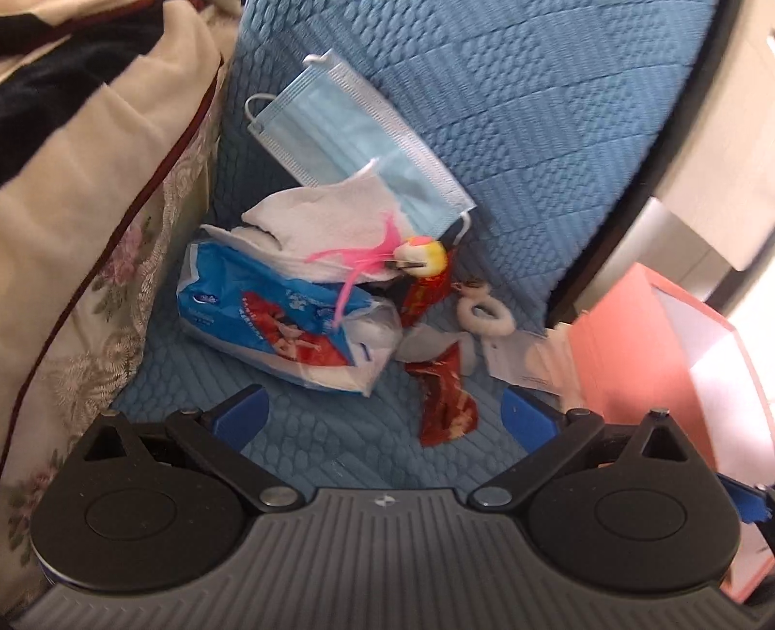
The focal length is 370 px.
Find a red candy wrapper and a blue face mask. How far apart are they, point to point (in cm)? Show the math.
Red candy wrapper: at (450, 414), depth ~ 25.7 cm
Blue face mask: at (329, 123), depth ~ 25.9 cm
Gap in the image plane ~ 24.1 cm
Depth gap = 25.9 - 25.7 = 0.2 cm
Total distance = sqrt(gap in the image plane**2 + depth gap**2) = sqrt(24.1**2 + 0.2**2) = 24.1 cm
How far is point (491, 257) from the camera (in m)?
0.35
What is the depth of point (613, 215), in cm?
29.7
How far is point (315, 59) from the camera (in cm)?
22.0
